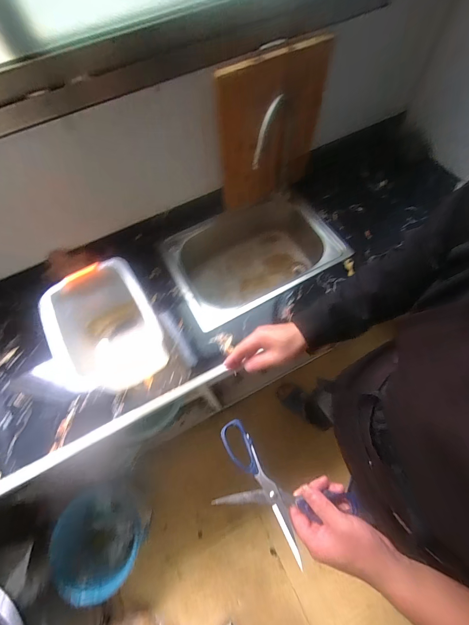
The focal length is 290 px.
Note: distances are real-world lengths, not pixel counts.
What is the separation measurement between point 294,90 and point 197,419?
1159mm

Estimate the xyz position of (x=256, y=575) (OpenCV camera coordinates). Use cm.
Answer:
(8.0, 93.2, 103.5)

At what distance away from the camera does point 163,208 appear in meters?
0.775

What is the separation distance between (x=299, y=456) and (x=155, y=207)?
3.494ft

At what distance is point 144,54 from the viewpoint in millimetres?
456

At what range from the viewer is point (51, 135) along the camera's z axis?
54.0 cm

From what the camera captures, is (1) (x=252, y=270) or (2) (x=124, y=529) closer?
(1) (x=252, y=270)

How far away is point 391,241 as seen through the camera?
74.3 centimetres

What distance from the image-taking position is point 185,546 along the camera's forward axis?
109.4cm

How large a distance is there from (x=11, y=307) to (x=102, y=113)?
1.803ft

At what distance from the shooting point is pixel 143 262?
844 millimetres

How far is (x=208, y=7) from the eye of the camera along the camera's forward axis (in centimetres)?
41.7

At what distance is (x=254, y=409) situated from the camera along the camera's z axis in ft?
4.196

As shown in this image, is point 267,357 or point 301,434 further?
point 301,434

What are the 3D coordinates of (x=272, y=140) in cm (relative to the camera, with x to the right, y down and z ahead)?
(8.2, -37.0, 62.9)

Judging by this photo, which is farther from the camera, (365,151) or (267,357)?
(365,151)

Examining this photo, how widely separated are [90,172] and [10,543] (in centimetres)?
106.7

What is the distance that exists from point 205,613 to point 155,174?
1.402 metres

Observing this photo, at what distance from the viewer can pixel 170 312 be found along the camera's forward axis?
2.442 feet

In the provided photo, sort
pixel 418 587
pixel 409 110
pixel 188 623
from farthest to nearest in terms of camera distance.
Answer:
pixel 188 623
pixel 409 110
pixel 418 587

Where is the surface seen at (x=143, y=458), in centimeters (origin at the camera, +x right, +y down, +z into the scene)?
(-36.0, 57.8, 115.8)

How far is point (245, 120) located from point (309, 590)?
1.427 meters

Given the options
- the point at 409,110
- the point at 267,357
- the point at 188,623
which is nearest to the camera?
the point at 267,357
